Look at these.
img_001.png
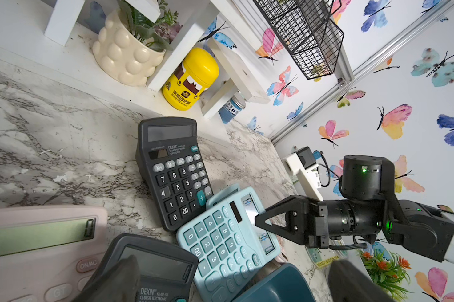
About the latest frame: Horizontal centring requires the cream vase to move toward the right.
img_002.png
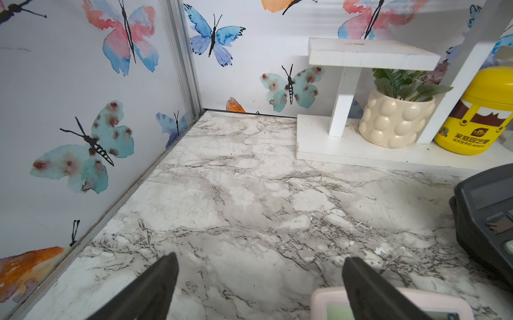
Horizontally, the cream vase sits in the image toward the right.
